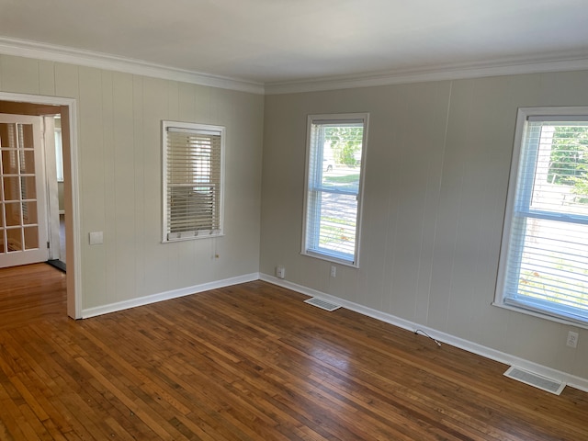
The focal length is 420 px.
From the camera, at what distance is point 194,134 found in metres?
4.72

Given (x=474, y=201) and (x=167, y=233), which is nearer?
(x=474, y=201)

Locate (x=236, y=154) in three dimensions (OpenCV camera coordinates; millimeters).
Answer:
(-704, -805, 5191)

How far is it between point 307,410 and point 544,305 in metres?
2.11

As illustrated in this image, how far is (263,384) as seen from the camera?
312 cm

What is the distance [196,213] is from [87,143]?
1.39 meters

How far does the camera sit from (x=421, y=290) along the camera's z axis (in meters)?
4.12

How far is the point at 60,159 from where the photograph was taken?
1020 centimetres

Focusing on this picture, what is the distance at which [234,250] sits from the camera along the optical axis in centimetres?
539

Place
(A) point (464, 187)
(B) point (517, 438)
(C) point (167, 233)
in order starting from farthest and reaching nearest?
(C) point (167, 233)
(A) point (464, 187)
(B) point (517, 438)

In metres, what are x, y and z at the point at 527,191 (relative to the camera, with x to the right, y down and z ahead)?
(1.90, -0.23, 3.43)

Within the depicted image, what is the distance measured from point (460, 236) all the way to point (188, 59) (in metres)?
2.95

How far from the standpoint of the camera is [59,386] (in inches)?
117

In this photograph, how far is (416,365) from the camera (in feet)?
11.6

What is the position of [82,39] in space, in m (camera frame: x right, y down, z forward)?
(-1.66, -1.41, 3.31)

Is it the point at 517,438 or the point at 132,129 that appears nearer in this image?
the point at 517,438

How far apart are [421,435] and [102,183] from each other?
3472mm

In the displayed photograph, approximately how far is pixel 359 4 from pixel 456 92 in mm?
1837

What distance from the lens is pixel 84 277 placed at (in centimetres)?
412

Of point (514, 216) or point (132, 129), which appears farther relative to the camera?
point (132, 129)

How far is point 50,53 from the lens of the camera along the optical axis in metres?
3.62

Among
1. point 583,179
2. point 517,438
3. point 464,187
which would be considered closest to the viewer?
point 517,438

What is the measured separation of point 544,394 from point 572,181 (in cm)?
162
